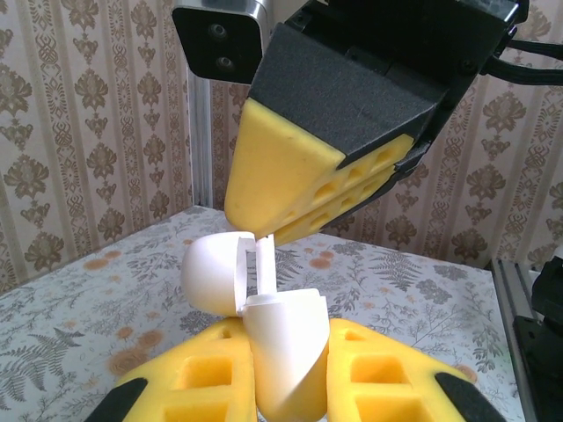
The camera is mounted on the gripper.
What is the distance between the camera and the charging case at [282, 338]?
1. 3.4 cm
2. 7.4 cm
2
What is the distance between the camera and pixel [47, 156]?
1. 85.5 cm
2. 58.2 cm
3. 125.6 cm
2
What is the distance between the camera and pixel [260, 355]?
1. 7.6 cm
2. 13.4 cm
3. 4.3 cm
1
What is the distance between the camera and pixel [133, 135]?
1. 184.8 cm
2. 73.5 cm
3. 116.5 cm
2
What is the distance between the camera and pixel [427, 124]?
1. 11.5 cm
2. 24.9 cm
1
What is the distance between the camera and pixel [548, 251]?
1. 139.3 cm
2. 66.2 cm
2
